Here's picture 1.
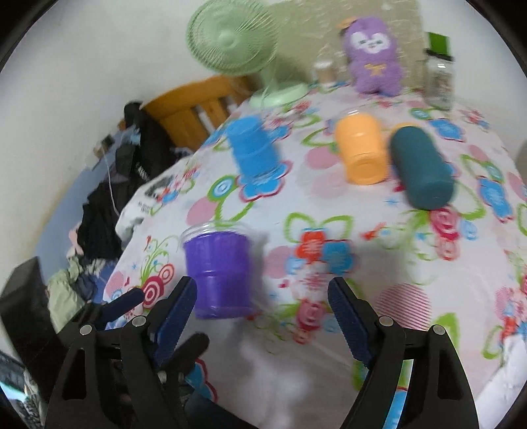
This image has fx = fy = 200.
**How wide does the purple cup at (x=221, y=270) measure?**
5.9 cm.

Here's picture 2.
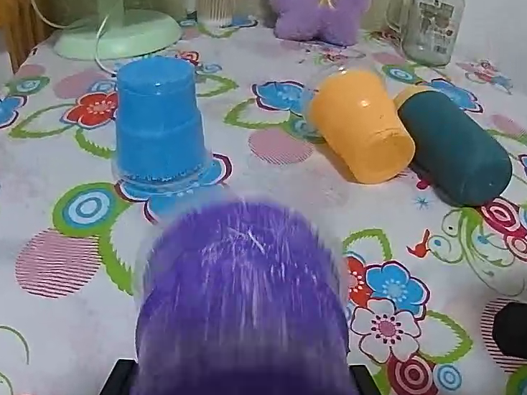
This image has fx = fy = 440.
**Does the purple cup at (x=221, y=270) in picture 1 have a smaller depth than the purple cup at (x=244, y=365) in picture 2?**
No.

